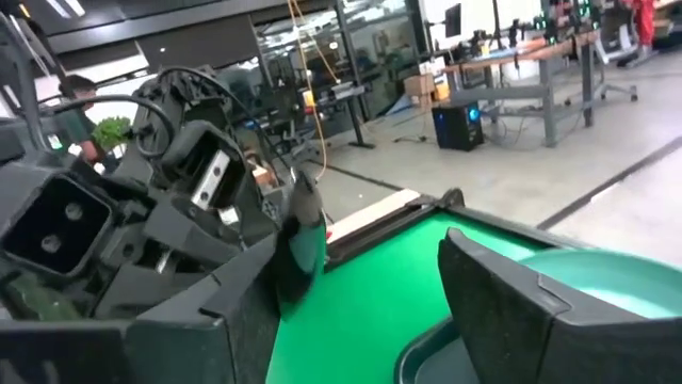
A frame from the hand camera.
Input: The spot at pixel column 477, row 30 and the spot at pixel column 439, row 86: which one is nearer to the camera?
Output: the spot at pixel column 477, row 30
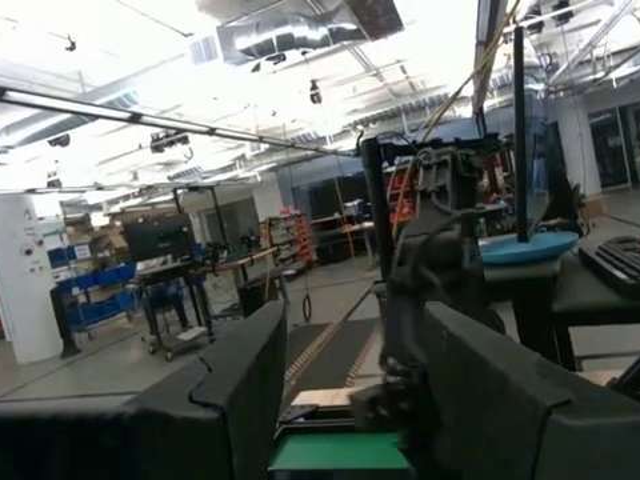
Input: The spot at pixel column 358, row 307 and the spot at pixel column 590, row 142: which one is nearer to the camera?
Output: the spot at pixel column 358, row 307
